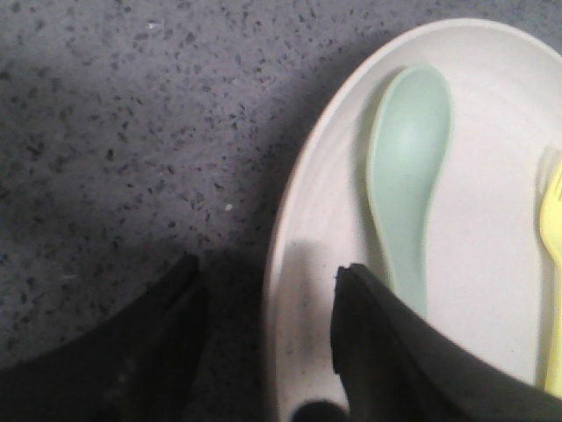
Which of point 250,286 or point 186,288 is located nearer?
point 186,288

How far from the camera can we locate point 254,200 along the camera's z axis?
0.145 meters

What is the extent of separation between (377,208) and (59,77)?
108mm

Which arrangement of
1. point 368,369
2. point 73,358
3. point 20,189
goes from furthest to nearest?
point 20,189, point 368,369, point 73,358

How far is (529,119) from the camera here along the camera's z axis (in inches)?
8.33

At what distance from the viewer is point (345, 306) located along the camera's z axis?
112mm

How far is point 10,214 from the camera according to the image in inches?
4.39

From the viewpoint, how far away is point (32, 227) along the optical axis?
0.113 meters

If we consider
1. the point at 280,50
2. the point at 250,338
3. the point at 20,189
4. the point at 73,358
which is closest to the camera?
the point at 73,358

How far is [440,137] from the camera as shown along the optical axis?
162 mm

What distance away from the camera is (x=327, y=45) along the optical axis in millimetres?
171

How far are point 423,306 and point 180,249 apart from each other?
0.303ft

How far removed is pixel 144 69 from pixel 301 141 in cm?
5.9

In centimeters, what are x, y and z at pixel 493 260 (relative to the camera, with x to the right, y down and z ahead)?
(9.5, 3.1, 19.6)

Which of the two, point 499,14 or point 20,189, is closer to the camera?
point 20,189

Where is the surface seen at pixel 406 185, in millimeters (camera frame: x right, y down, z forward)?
(46, -2, 158)

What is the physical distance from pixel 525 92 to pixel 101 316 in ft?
0.663

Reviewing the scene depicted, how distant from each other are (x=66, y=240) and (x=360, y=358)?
3.22 inches

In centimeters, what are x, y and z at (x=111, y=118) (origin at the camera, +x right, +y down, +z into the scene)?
(-5.0, -2.1, 12.7)

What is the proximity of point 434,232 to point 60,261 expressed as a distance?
5.47 inches

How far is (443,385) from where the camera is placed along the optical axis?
0.218 ft

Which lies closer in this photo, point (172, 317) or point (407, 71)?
point (172, 317)

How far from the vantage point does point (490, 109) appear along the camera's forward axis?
0.203 metres
